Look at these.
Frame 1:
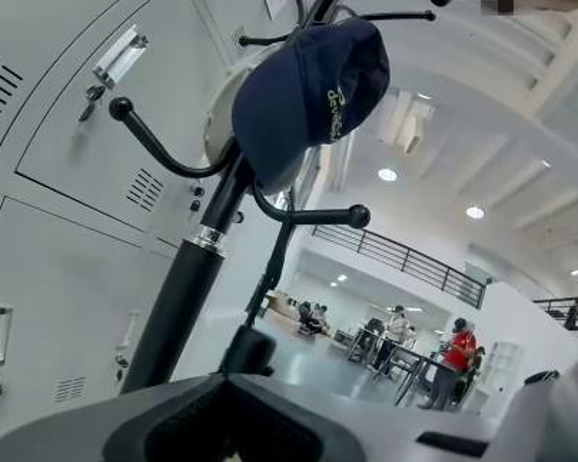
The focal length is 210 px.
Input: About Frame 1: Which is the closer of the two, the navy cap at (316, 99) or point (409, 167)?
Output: The navy cap at (316, 99).
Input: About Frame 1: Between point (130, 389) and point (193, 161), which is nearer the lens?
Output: Point (130, 389).
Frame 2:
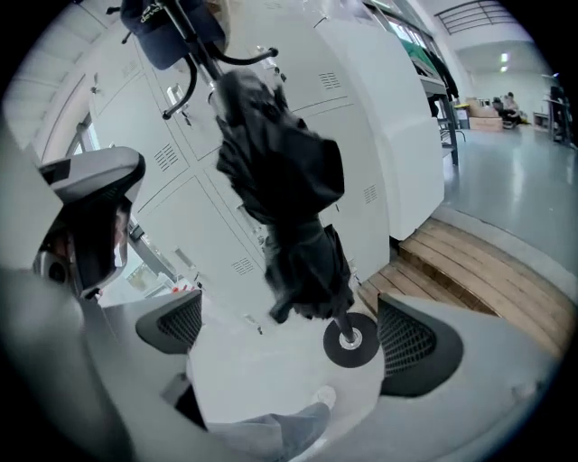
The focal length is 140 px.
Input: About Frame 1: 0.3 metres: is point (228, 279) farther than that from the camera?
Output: Yes.
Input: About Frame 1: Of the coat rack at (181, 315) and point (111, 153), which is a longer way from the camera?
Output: Point (111, 153).
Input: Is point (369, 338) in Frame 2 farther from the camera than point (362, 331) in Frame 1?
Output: No.
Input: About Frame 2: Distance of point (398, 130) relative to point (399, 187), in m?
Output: 0.224 metres.
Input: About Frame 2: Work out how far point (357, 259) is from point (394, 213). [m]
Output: 0.276 metres.
